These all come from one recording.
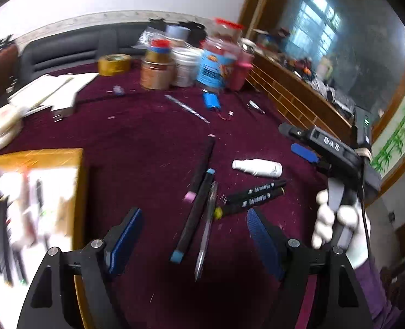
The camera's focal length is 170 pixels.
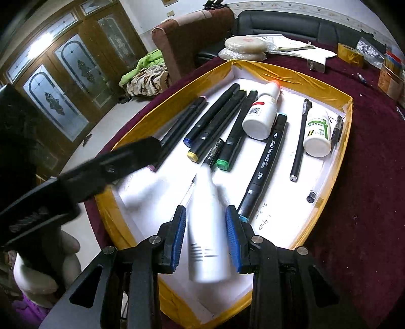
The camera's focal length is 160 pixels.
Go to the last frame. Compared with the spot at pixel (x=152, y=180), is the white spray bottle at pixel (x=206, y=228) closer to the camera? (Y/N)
Y
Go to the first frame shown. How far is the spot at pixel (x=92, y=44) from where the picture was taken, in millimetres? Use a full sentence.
Measured from the camera, the spot at pixel (x=92, y=44) is 854 mm away.
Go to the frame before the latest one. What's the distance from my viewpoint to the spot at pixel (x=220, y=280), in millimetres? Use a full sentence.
The z-distance from the camera to the spot at pixel (x=220, y=280) is 172 mm.
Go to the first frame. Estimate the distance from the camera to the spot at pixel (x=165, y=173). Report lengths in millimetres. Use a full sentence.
As far as I can tell, the spot at pixel (x=165, y=173) is 254 mm from the camera.
